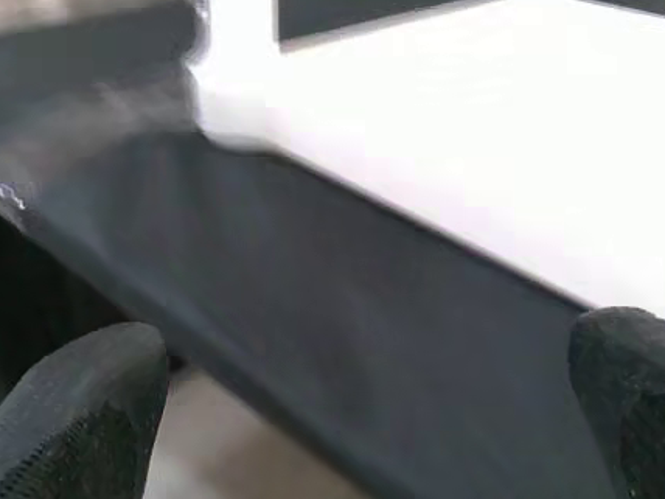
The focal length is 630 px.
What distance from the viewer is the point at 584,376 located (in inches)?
3.74

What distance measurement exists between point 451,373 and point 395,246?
0.226 feet

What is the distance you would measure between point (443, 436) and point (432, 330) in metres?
0.045

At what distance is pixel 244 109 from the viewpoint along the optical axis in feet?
0.983

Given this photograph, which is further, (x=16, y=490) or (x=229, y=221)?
(x=229, y=221)

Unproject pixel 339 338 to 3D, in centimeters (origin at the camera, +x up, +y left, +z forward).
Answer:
(-3.0, -0.3, 21.2)

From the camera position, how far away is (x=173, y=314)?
21.8 centimetres

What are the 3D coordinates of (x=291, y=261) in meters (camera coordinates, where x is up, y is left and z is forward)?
(-0.005, 0.015, 0.243)

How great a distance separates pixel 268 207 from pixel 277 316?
0.220ft

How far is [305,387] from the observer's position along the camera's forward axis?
0.194 metres

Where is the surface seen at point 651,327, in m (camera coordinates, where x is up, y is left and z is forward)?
(-0.010, -0.043, 0.084)

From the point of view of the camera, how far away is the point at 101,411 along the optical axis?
0.238 ft

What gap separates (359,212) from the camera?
0.272m

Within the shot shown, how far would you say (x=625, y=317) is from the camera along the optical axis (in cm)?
8.9

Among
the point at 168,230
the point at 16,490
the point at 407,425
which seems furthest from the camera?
the point at 168,230

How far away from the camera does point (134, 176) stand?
285 millimetres

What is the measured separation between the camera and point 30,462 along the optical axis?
0.062 meters

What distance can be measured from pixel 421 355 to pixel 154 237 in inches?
4.59

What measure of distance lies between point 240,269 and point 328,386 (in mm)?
65

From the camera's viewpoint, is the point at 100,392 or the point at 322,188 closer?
the point at 100,392

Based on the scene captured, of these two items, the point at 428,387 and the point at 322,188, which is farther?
the point at 322,188

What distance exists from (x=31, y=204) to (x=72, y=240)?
0.110ft

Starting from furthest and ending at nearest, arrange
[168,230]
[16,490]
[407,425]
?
[168,230] → [407,425] → [16,490]
